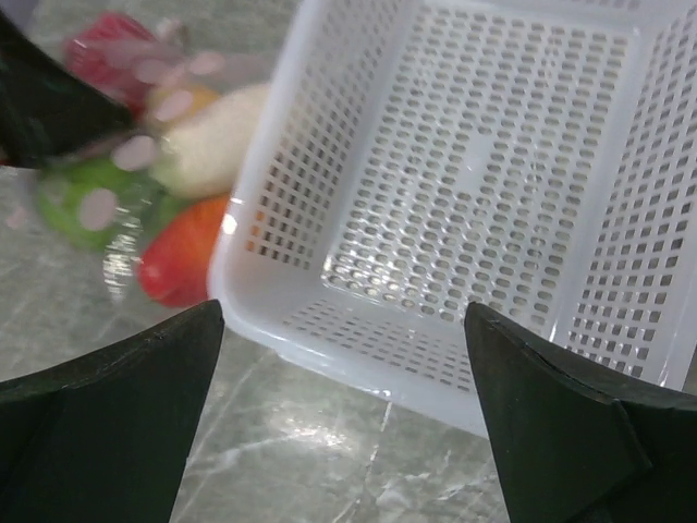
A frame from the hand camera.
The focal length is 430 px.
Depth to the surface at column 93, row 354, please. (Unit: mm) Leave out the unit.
96
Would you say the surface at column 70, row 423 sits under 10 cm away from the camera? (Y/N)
Y
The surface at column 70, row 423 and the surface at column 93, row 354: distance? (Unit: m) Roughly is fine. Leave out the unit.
0.03
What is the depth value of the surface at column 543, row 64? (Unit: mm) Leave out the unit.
348
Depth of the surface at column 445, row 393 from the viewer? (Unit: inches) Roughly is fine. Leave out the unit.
9
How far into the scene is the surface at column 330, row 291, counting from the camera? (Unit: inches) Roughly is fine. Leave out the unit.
14
